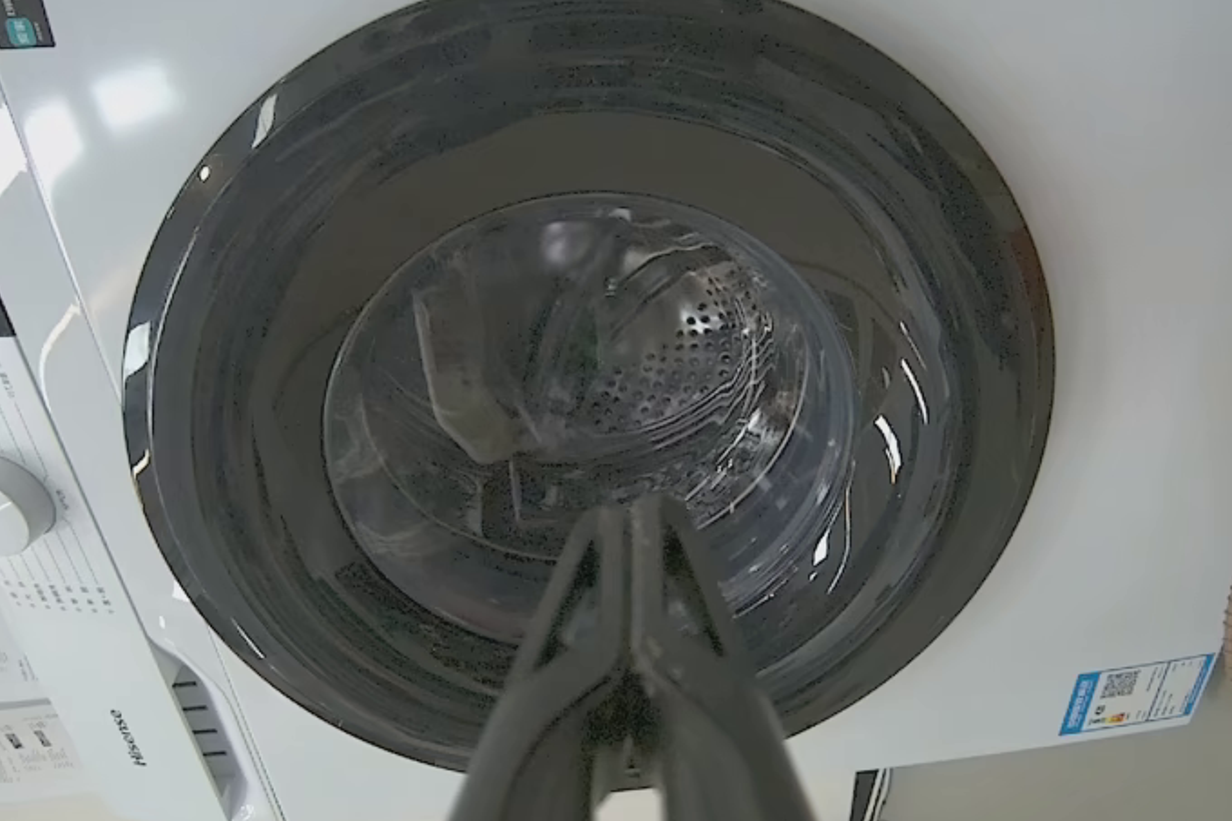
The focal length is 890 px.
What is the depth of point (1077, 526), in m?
0.552
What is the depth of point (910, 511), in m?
0.513
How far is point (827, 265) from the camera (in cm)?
43.9
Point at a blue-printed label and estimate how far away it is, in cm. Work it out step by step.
Pixel: (1126, 696)
Opposite edges: (1067, 705), (1203, 684)
Size in the image = √((1203 - 1067)² + (705 - 684)²) = 138 px
Real size ≈ 10.4 cm
Depth = focal length · real size / size in the image = 890 · 10.4 / 138 = 67.1 cm
